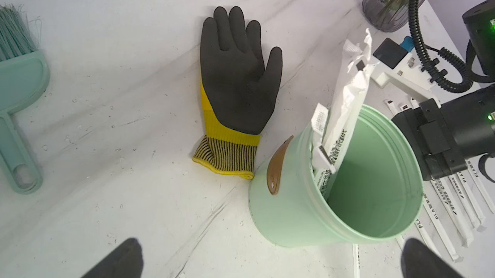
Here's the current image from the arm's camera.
[request] Destination is the black-and-yellow rubber-coated work glove. Moving the pale mint-green storage container seen at (382, 180) there: closer to the camera or farther from the camera?
A) farther
B) closer
[reply] A
[request] In terms of the image's left and right, which way does the black-and-yellow rubber-coated work glove go to reach the pale mint-green storage container seen at (382, 180)?
A) right
B) left
[reply] A
[request] Given the black-and-yellow rubber-coated work glove, is the pale mint-green storage container seen at (382, 180) down or up from it in the picture?
A) up
B) down
[reply] B
